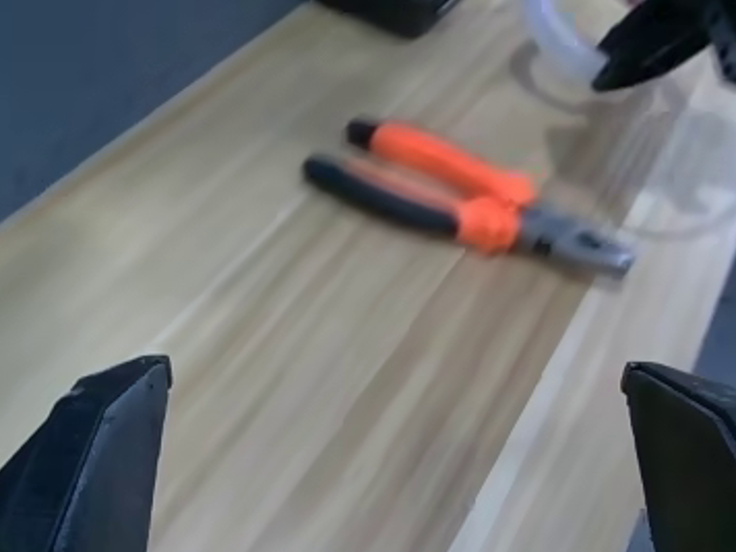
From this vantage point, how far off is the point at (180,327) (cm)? Roughly 32.6 cm
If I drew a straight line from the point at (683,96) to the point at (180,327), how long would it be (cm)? Roughly 33.1 cm
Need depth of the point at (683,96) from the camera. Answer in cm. Roughly 49.0 cm
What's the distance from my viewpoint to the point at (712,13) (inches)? Roughly 14.2 in
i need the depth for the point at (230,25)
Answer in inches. Roughly 17.8 in
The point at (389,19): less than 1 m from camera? Yes
